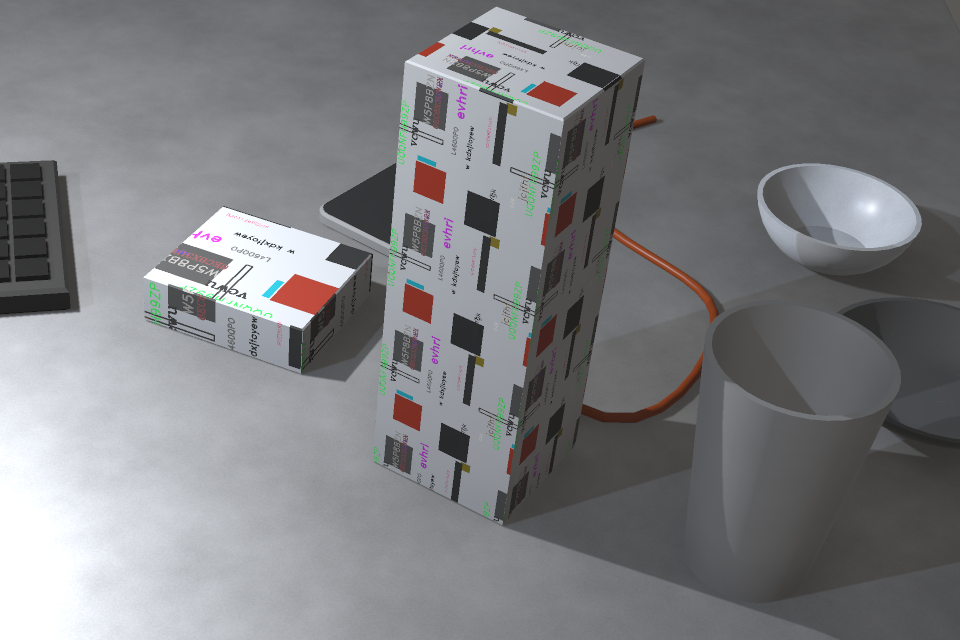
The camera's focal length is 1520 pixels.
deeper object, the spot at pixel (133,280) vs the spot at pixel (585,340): the spot at pixel (133,280)
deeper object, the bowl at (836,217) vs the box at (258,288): the bowl
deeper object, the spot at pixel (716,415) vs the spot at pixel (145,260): the spot at pixel (145,260)
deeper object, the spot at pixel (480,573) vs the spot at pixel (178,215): the spot at pixel (178,215)
